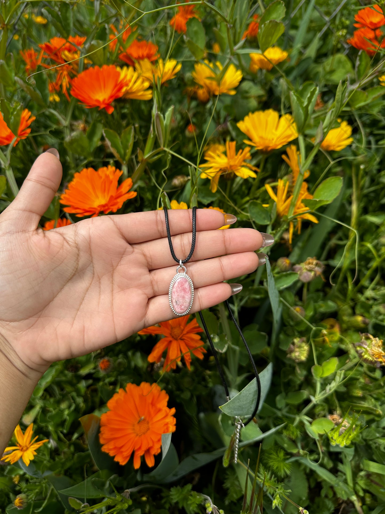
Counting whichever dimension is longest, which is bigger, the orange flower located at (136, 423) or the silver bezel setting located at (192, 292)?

Going with the orange flower.

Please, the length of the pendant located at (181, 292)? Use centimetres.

4 centimeters, roughly.

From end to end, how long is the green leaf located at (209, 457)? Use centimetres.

About 10 centimeters.

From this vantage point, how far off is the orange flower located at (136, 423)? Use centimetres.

About 32 centimeters.

